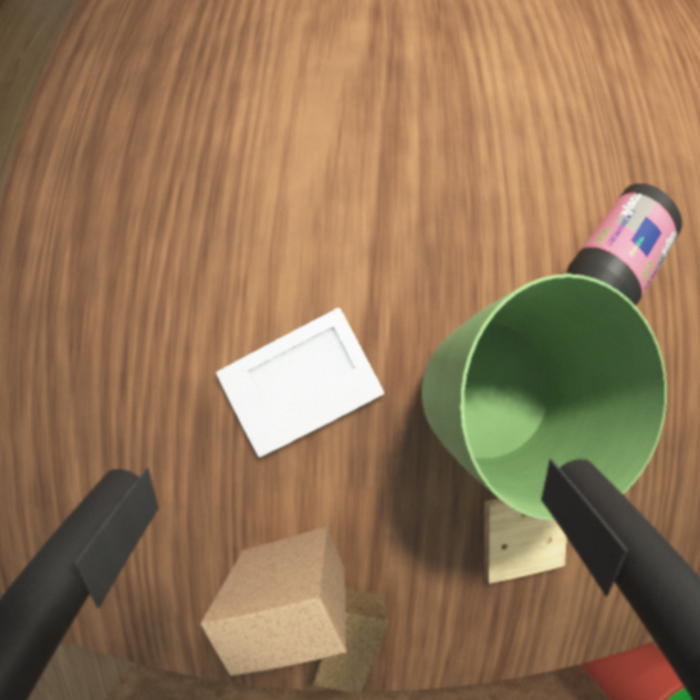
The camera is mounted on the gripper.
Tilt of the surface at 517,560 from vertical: 90°
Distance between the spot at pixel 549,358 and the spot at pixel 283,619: 23.8 centimeters
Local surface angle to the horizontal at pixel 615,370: 88°
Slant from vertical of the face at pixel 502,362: 90°
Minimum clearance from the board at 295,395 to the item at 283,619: 6.3 centimeters
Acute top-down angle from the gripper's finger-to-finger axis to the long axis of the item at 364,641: 74°
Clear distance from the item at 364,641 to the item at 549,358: 11.7 centimeters
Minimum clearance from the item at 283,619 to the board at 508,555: 10.5 centimeters
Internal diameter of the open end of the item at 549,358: 10.9 centimeters
